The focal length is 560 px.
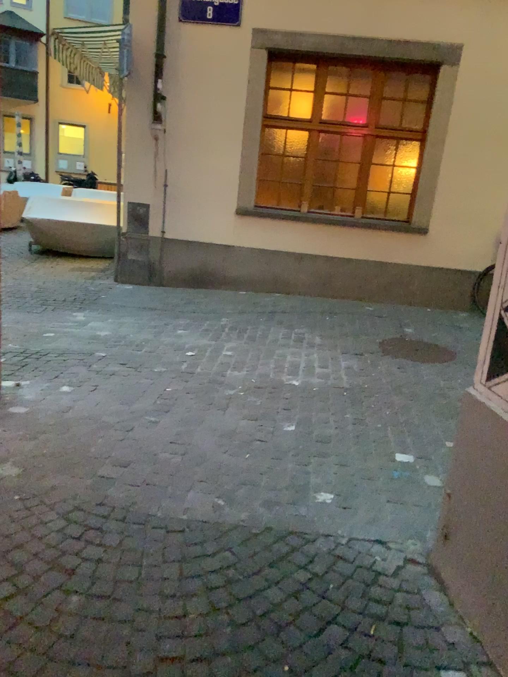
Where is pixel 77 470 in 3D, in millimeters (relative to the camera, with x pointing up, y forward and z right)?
(-651, 2621, -822)

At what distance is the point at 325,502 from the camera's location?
255 centimetres

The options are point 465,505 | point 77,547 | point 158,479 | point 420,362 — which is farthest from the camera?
point 420,362

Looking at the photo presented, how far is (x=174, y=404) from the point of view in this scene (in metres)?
3.59

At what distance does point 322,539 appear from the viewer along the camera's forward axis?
7.46ft

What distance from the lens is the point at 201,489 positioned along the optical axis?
259cm

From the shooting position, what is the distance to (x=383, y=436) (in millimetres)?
3311

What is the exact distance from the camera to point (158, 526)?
227cm

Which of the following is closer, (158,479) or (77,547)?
(77,547)

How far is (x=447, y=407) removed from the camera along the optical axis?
3.89 meters

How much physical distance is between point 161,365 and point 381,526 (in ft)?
7.93

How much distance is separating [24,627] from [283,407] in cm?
222

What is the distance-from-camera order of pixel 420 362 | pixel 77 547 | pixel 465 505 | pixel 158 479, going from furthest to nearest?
pixel 420 362
pixel 158 479
pixel 77 547
pixel 465 505

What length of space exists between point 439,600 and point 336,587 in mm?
356

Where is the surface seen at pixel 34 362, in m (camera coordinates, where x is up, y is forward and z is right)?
(-0.23, 4.18, -1.63)

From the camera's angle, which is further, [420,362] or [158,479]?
[420,362]

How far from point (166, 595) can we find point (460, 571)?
3.24 ft

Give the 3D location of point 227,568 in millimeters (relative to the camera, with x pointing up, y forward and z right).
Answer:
(-869, 2055, -93)

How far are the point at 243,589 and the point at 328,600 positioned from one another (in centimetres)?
29

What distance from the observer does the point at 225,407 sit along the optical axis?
3.62 m

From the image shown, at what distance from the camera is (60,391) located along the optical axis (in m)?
3.62

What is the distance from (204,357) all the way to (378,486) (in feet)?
7.44
